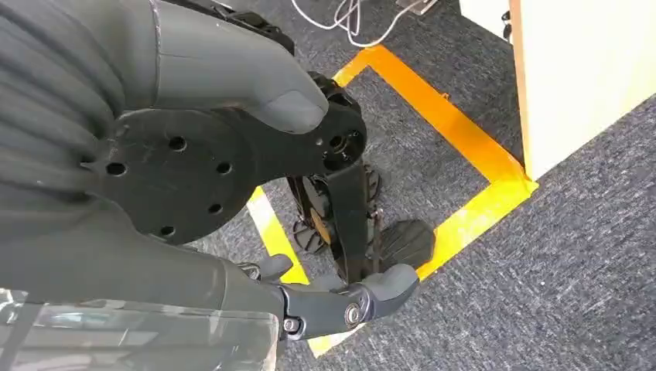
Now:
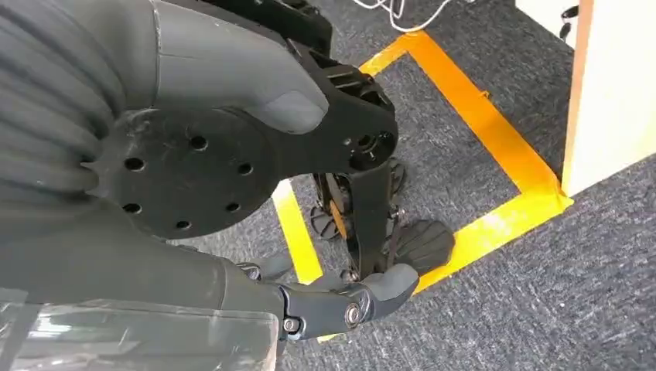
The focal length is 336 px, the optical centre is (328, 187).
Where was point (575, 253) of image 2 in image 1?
[547, 233]
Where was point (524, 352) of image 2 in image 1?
[515, 334]
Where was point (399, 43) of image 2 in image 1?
[360, 58]
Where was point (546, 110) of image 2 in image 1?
[502, 105]
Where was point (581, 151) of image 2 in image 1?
[535, 134]
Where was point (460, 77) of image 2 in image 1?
[420, 83]
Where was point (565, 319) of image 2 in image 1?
[548, 296]
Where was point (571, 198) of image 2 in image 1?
[536, 182]
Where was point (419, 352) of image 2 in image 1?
[416, 351]
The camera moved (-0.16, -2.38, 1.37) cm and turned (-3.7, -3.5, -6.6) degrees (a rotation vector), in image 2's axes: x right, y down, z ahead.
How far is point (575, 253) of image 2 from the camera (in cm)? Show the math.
In image 1: (547, 233)
Lens distortion: small
With the camera's turn undone = (547, 233) rotated by (3.7, 3.5, 6.6) degrees = (569, 239)
Parallax in y = 239 - 253 = -14 px
Pixels from centre = 239 - 187 = 52 px
Depth = (focal length * move down - pixels from centre * move ahead) / parallax = (336 * (-2.38) - 52 * 1.37) / (-14) = (-799.68 - 71.24) / (-14) = -870.92 / (-14) = 62.2 cm
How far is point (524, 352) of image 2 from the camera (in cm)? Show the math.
In image 1: (515, 334)
Lens distortion: small
With the camera's turn undone = (515, 334) rotated by (3.7, 3.5, 6.6) degrees = (520, 335)
Parallax in y = 335 - 352 = -17 px
Pixels from centre = 335 - 187 = 148 px
Depth = (focal length * move down - pixels from centre * move ahead) / parallax = (336 * (-2.38) - 148 * 1.37) / (-17) = (-799.68 - 202.76) / (-17) = -1002.44 / (-17) = 59.0 cm
